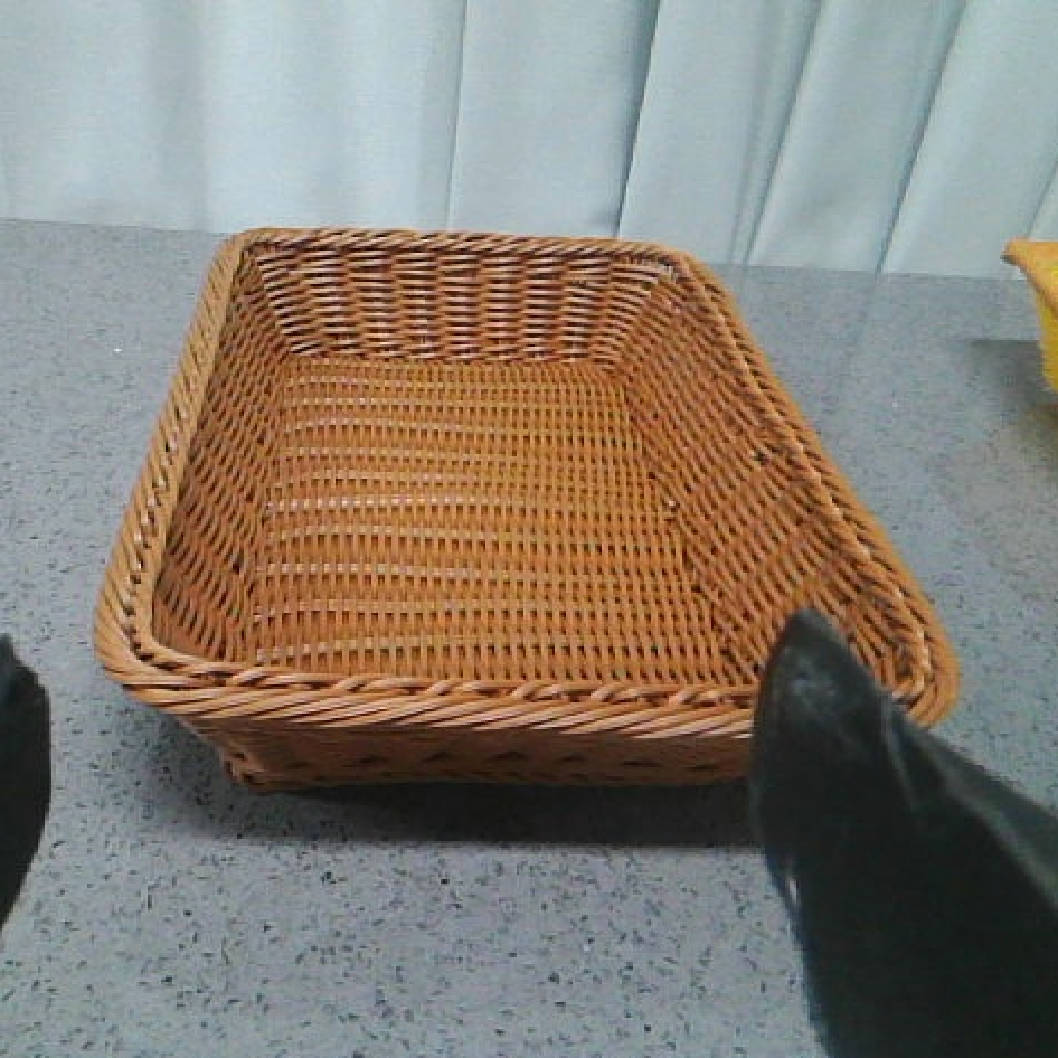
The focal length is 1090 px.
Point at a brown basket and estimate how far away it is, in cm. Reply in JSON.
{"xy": [488, 508], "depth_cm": 45.7}
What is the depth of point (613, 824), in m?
0.34
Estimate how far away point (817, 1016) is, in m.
0.09
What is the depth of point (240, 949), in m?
0.29
